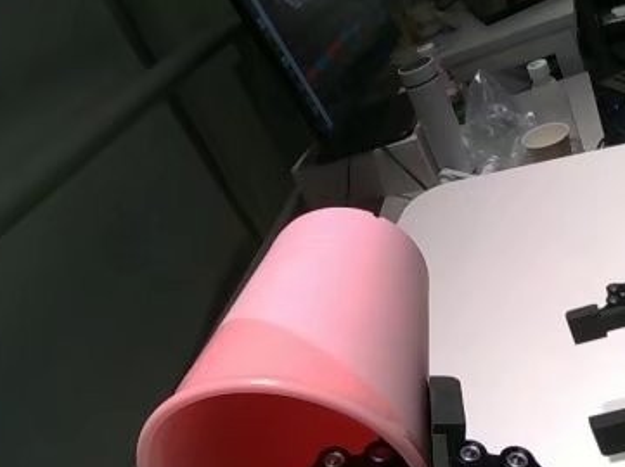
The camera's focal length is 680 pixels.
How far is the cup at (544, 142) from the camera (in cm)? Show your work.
True span: about 7.1 cm
Endpoints: (524, 147), (569, 136)
Span in pixels = sqrt((569 - 524)^2 + (147 - 136)^2) = 46 px
Depth = focal length * true span / span in pixels = 680 * 7.1 / 46 = 105.0 cm
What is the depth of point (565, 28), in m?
1.462
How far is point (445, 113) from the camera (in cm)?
118.5
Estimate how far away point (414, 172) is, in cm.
122.7
